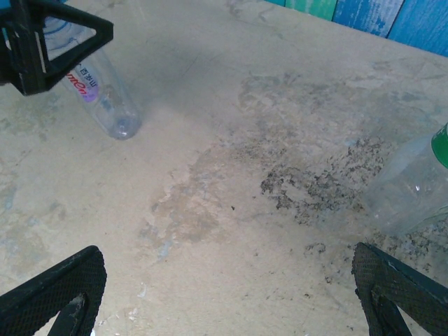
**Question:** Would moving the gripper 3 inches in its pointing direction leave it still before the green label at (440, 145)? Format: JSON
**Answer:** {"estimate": true}

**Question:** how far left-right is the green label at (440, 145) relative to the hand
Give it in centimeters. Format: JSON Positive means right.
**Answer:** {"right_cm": 14.9}

